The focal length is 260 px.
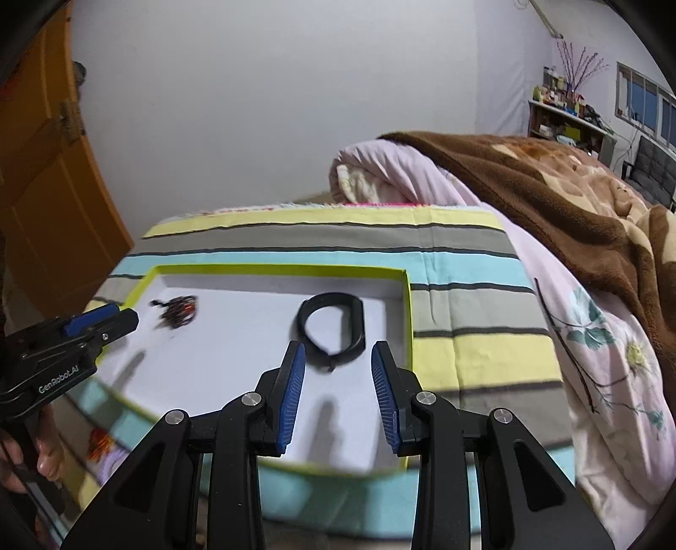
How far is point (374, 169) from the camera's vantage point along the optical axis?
1.743ft

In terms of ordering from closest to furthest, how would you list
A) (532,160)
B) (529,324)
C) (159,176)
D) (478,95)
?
(529,324), (532,160), (159,176), (478,95)

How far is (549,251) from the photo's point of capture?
1.054 feet

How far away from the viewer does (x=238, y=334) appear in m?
0.213

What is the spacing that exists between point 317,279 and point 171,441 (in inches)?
7.17

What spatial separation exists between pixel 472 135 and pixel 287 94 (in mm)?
821

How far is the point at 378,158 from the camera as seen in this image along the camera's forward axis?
0.518 m

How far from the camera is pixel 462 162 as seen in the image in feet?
1.481

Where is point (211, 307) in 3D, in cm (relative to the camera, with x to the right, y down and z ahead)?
(-12.5, 2.4, 23.9)

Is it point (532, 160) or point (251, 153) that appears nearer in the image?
point (532, 160)

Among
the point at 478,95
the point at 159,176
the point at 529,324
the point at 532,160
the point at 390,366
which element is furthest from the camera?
the point at 478,95

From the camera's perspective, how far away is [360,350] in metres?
0.181

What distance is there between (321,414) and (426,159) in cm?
50.1

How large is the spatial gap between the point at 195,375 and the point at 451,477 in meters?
0.205

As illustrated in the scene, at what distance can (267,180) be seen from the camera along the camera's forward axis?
1185 millimetres

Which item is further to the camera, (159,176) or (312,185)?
(312,185)

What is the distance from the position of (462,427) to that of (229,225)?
0.371 m

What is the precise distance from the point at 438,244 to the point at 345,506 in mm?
258

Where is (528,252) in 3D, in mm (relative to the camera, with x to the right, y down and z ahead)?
(277, -45, 297)

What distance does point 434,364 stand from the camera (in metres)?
0.175

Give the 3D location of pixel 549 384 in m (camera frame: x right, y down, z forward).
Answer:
(0.166, 0.078, 0.140)

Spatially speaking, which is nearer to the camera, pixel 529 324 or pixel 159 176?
pixel 529 324

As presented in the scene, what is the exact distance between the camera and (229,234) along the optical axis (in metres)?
0.335
